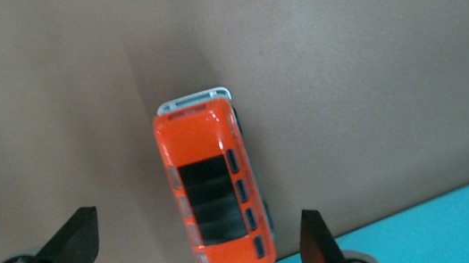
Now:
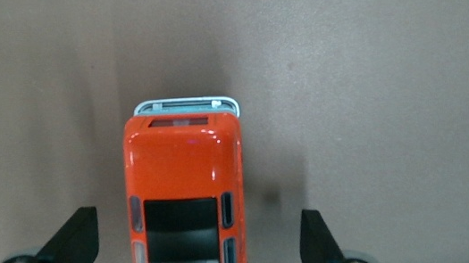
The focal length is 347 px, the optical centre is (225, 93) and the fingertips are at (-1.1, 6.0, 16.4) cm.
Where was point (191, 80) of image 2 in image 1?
[192, 81]
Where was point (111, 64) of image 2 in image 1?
[133, 84]
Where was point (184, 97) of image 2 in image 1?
[190, 94]
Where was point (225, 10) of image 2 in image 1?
[204, 25]
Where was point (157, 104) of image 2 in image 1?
[172, 104]
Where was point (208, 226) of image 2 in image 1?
[222, 174]
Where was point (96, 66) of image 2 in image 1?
[122, 88]
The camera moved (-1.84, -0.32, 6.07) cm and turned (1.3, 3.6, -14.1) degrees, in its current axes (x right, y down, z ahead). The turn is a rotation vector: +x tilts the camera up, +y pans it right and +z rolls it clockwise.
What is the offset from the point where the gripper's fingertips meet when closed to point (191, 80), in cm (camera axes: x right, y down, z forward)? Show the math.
In image 1: (192, 81)
Lens distortion: small
Corrected for the turn = (192, 81) rotated by (-1.3, -3.6, 14.1) degrees = (173, 78)
Shift in x = 173 − 191 = -18 px
Pixels from centre = 173 − 225 = -52 px
Depth = (focal length × move right − pixels from centre × move ahead) / shift = (347 × (-1.84) − (-52) × 6.07) / (-18) = (-638.48 − (-315.64)) / (-18) = -322.84 / (-18) = 17.9 cm
Right of the camera = (x − centre x) × depth / focal length = (191 − 225) × 17.9 / 347 = -1.8 cm
Down from the camera = (y − centre y) × depth / focal length = (80 − 93) × 17.9 / 347 = -0.7 cm
From the fingertips = (right, down, depth) − fingertips = (-1.8, -0.7, 17.9) − (-1.1, 6.0, 16.4) = (-0.7, -6.7, 1.5) cm
Between the fingers? no
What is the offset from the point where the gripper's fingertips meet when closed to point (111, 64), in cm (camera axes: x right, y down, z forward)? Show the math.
In image 1: (133, 84)
Lens distortion: small
Corrected for the turn = (133, 84) rotated by (-1.3, -3.6, 14.1) degrees = (114, 66)
Shift in x = 114 − 111 = 3 px, too small to triangulate
Depth by eye ≈ 17.2 cm
Right of the camera = (x − centre x) × depth / focal length = (111 − 225) × 17.2 / 347 = -5.7 cm
Down from the camera = (y − centre y) × depth / focal length = (64 − 93) × 17.2 / 347 = -1.4 cm
From the fingertips = (right, down, depth) − fingertips = (-5.7, -1.4, 17.2) − (-1.1, 6.0, 16.4) = (-4.6, -7.4, 0.8) cm
Between the fingers? no
